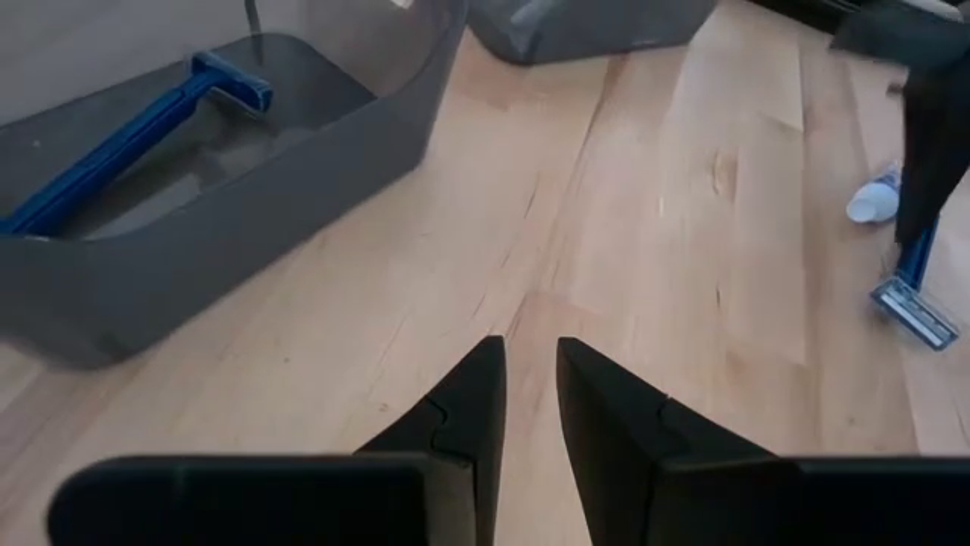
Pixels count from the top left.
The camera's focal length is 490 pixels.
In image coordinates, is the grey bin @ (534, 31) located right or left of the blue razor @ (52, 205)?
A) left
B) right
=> B) right
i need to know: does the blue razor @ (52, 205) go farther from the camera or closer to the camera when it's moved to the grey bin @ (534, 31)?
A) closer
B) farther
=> B) farther
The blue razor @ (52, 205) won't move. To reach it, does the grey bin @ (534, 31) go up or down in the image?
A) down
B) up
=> A) down
